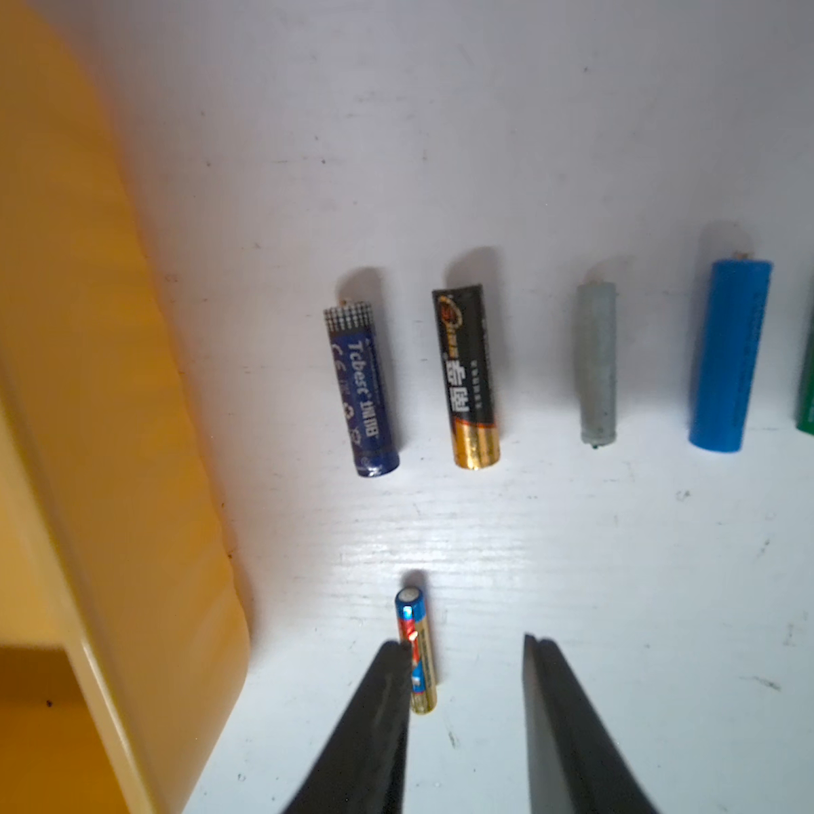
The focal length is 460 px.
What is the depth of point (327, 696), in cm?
17.1
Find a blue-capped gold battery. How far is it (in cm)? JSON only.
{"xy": [409, 603], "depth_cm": 15.0}
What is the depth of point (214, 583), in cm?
14.3
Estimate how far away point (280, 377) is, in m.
0.141
